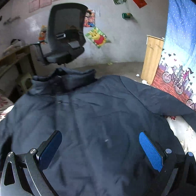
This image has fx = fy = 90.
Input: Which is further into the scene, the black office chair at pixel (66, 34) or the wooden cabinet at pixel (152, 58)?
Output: Looks like the wooden cabinet.
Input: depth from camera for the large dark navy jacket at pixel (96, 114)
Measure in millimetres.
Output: The camera is 243mm from the large dark navy jacket at pixel (96, 114).
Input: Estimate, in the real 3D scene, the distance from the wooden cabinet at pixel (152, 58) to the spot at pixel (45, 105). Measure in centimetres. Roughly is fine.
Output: Best guess: 131cm.
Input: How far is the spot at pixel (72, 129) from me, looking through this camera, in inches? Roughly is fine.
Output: It's about 9in away.
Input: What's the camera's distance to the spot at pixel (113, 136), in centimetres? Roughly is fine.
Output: Depth: 19cm.
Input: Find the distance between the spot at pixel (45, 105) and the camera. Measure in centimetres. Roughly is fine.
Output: Roughly 28cm from the viewpoint.
